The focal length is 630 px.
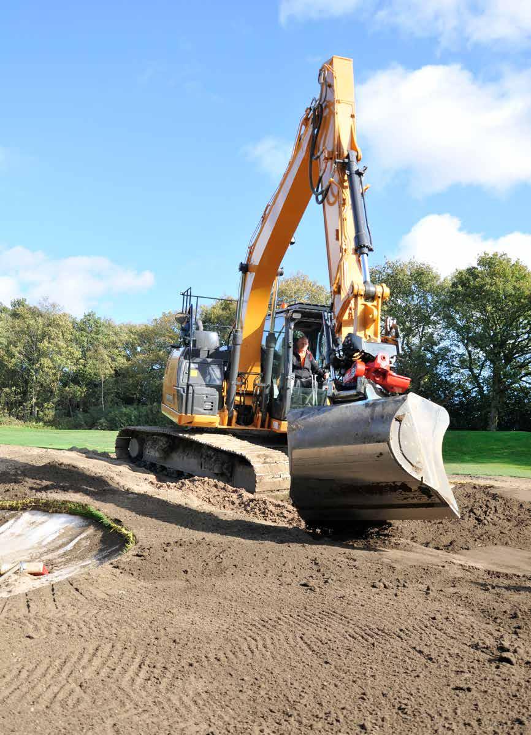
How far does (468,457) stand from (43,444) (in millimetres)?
12008

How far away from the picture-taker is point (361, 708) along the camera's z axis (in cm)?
287

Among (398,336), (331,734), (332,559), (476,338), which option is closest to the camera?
(331,734)

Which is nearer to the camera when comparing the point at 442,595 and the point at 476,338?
the point at 442,595

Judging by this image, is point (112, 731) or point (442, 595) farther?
point (442, 595)

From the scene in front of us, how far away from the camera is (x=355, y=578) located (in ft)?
16.0

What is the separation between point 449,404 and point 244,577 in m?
26.0

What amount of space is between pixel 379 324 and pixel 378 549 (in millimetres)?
2263

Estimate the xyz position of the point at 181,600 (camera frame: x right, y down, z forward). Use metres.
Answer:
(-0.60, 1.66, 4.46)

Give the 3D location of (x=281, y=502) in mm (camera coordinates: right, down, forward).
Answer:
(211, 1754, 8141)

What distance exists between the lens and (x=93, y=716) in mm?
2838

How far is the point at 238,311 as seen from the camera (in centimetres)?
1054

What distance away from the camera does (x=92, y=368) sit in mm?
40969

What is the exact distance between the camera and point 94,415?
1569 inches

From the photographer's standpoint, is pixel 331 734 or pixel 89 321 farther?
pixel 89 321

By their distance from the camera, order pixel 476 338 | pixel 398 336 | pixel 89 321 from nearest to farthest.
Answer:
1. pixel 398 336
2. pixel 476 338
3. pixel 89 321

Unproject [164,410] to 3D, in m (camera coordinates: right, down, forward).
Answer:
(-1.90, 0.80, 11.76)

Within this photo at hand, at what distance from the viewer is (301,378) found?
9.73 metres

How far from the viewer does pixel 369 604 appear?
426 centimetres

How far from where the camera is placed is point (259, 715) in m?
2.84

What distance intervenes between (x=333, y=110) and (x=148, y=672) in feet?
22.8

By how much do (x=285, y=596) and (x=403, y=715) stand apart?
5.75ft

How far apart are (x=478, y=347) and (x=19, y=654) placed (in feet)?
89.2
